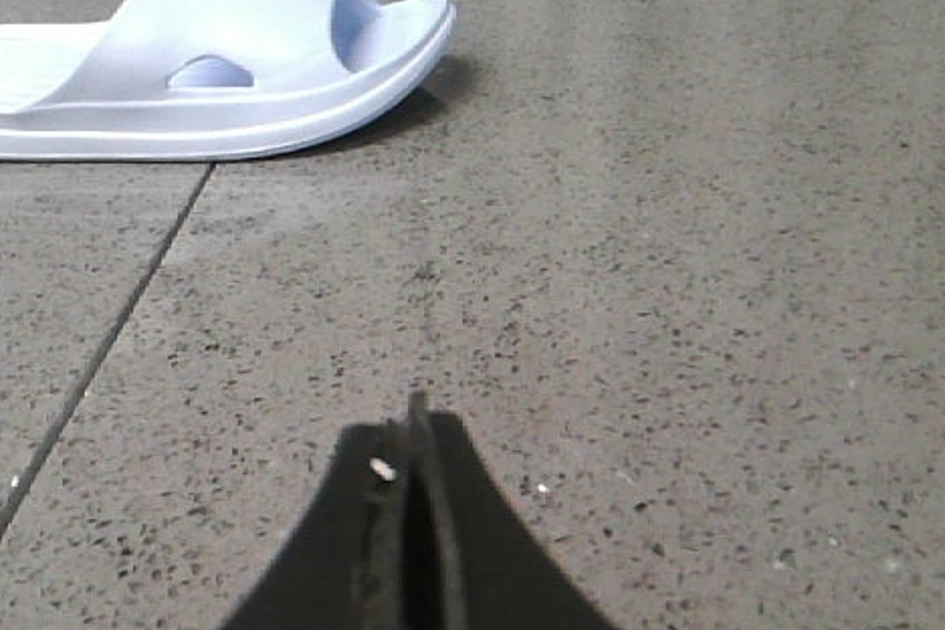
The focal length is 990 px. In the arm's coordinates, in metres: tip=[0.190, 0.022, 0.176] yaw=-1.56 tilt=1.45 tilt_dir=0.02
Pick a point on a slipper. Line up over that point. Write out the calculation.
Slipper: at (233, 55)
Where the gripper would land: below the picture
Error right in the picture ≈ -0.063 m
Error up in the picture ≈ 0.261 m
Picture right, in the arm's axes = (cos(yaw), sin(yaw)) = (cos(-1.56), sin(-1.56)) = (0.011, -1.000)
Picture up, in the arm's axes = (-sin(yaw), cos(yaw)) = (1.000, 0.011)
Move = error right * picture right + error up * picture up = -0.063 * (0.011, -1.000) + 0.261 * (1.000, 0.011) = (0.260, 0.066) m
Target = tip + move = (0.190, 0.022) + (0.260, 0.066) = (0.450, 0.088) m
Distance to move = sqrt(0.260^2 + 0.066^2) = 0.268 m
Already lined up (within 0.02 m)? 0.268 >= 0.02, so no
